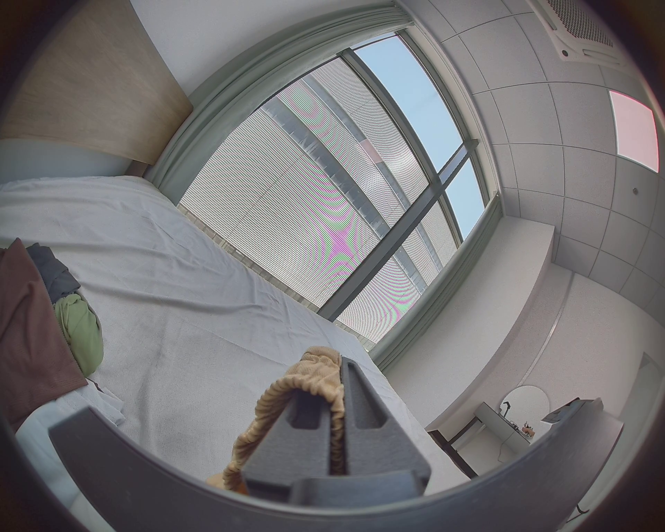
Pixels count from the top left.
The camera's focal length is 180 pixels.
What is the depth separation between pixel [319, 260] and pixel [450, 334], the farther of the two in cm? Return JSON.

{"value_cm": 29.0}

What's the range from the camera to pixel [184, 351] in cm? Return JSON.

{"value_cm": 29.2}

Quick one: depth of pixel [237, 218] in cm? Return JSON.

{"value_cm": 103.0}

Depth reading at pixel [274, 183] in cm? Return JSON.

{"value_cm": 105.8}

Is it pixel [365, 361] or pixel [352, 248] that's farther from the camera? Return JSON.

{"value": "pixel [352, 248]"}

